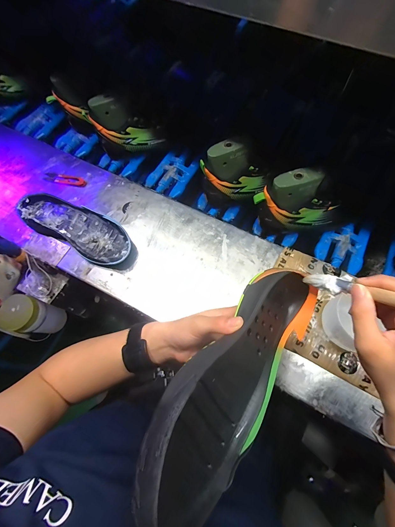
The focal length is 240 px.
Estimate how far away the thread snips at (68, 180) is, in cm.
54.9
